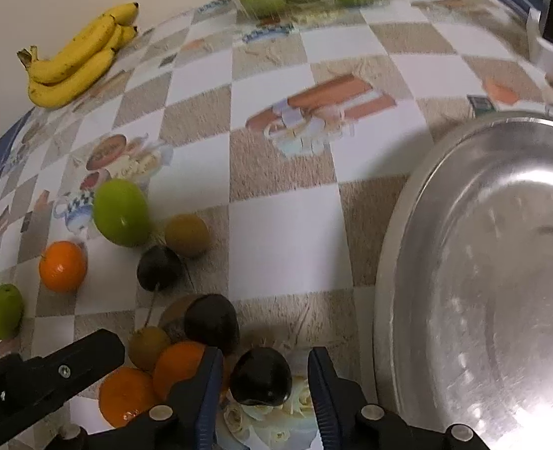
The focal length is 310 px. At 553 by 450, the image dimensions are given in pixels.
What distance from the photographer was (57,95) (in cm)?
34.1

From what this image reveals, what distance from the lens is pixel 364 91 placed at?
0.646 ft

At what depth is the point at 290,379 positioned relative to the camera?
4.79 inches

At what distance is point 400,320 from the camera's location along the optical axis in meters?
0.109

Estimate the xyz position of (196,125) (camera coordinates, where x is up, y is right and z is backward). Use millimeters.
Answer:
(80, -61, -227)

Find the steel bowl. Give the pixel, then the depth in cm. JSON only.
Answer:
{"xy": [512, 294], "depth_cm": 11.8}

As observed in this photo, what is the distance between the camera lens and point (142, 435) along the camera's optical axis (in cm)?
5.6

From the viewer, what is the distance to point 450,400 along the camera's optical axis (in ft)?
0.348

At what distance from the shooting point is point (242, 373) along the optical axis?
0.120m

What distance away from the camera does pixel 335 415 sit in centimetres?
7.2

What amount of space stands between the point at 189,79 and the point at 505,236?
279 mm

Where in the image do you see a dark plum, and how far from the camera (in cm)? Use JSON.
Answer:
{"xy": [261, 376], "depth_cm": 11.7}

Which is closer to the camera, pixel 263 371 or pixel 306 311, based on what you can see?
pixel 263 371

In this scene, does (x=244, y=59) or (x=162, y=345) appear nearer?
(x=162, y=345)

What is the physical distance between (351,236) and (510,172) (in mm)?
110

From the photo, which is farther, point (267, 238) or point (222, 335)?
point (267, 238)

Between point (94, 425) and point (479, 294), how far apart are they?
244 mm

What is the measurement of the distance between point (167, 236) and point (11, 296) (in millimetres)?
187

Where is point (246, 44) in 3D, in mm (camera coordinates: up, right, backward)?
(180, -26, -263)
